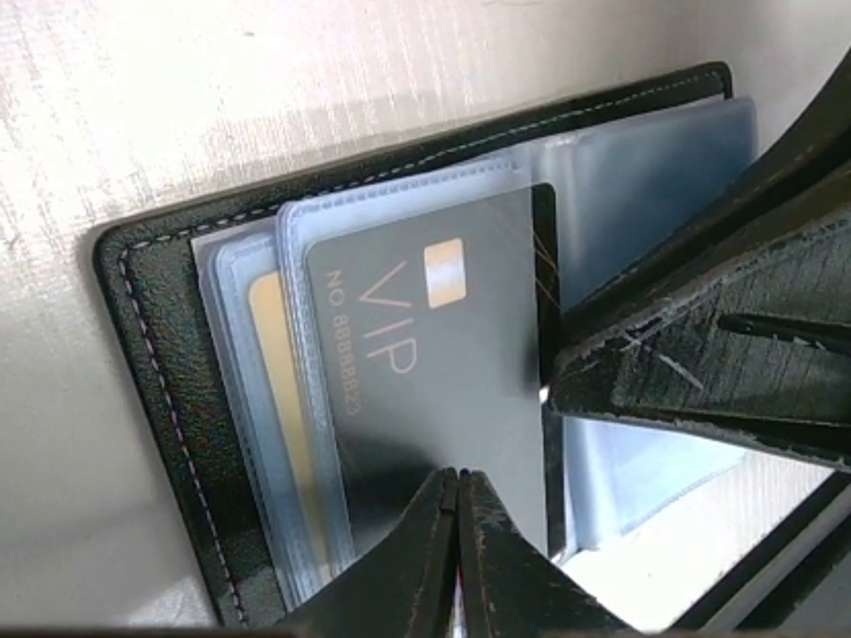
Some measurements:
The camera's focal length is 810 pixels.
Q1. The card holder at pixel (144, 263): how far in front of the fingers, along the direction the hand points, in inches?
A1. 0.2 in

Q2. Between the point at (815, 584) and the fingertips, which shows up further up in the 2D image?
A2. the fingertips

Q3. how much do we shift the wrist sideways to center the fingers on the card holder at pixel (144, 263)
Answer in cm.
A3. left: 4.3 cm

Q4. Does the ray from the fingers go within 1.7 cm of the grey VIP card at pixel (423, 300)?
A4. no

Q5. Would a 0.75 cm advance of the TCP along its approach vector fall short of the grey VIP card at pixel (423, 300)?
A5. yes

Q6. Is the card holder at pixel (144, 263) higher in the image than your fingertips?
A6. yes

